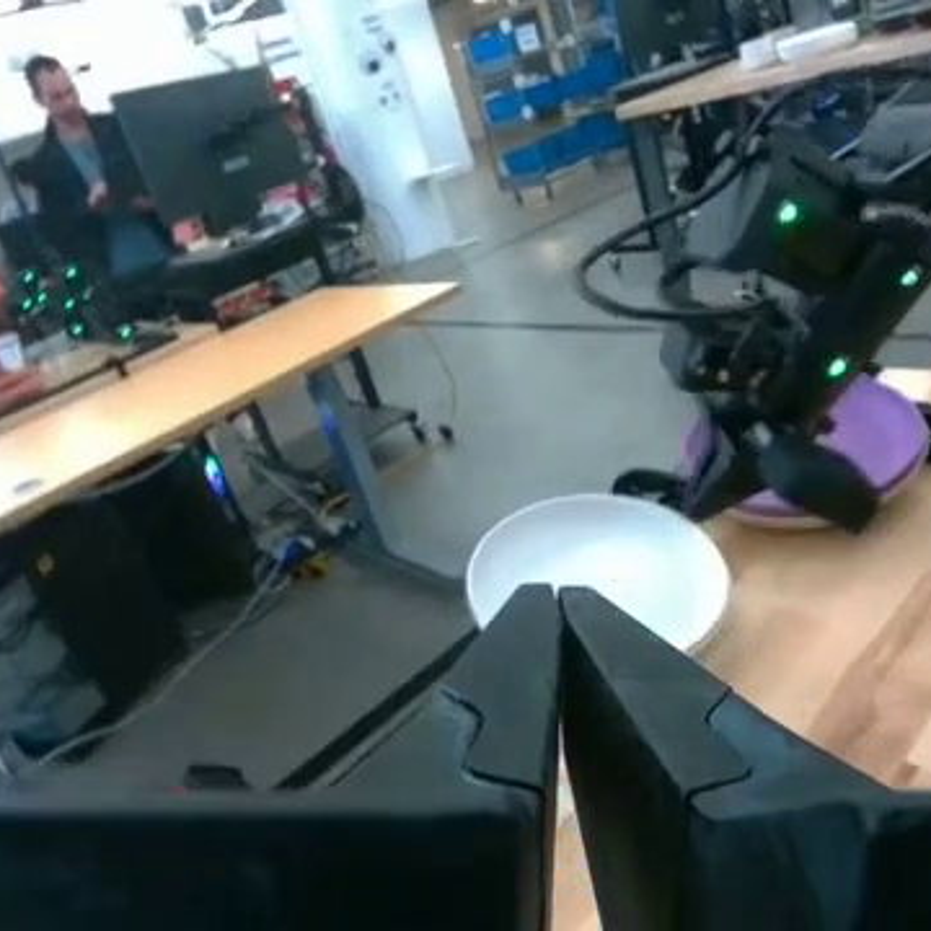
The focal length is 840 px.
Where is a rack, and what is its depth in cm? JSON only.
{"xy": [539, 47], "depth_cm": 546.3}
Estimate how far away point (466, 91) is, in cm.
550.8
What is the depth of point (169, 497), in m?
2.515
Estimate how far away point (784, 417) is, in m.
0.484
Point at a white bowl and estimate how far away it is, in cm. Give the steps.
Location: (614, 544)
Endpoints: (474, 552), (728, 582)
Span in the image = sqrt((728 - 474)^2 + (582 - 552)^2) = 256 px
Real span ≈ 19.6 cm
Depth = focal length * real span / span in the image = 840 * 19.6 / 256 = 64.3 cm
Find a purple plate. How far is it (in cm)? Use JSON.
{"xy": [877, 435], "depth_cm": 70.7}
